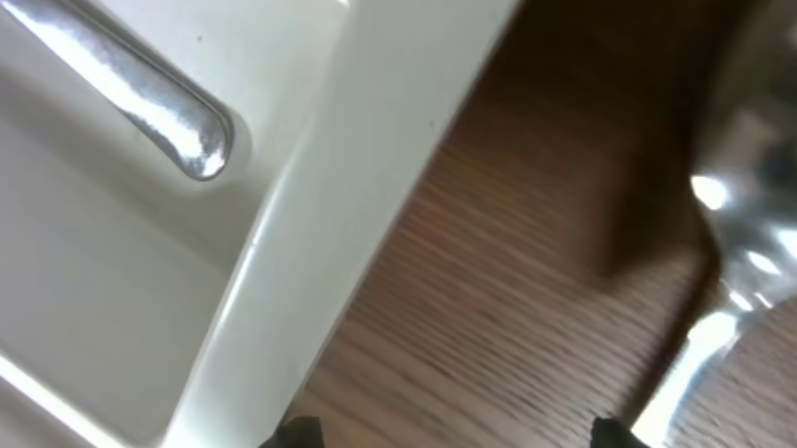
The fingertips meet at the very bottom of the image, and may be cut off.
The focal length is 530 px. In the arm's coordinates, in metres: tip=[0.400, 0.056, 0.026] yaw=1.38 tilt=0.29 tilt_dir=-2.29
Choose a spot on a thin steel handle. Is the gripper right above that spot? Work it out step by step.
Thin steel handle: at (177, 113)
Where the gripper would land: (489, 350)
Gap right in the image ≈ -0.079 m
Gap up in the image ≈ 0.055 m
Image right, in the arm's axes = (cos(yaw), sin(yaw)) = (cos(1.38), sin(1.38)) = (0.190, 0.982)
Image up, in the arm's axes = (-sin(yaw), cos(yaw)) = (-0.982, 0.190)
Move = gap right · image right + gap up · image up = -0.079 · (0.190, 0.982) + 0.055 · (-0.982, 0.190) = (-0.069, -0.067) m
Goal = tip + move = (0.400, 0.056) + (-0.069, -0.067) = (0.331, -0.011) m
Length of the move = √((-0.069)² + (-0.067)²) = 0.096 m
Lined up (within 0.02 m)? 0.096 ≥ 0.02, so no
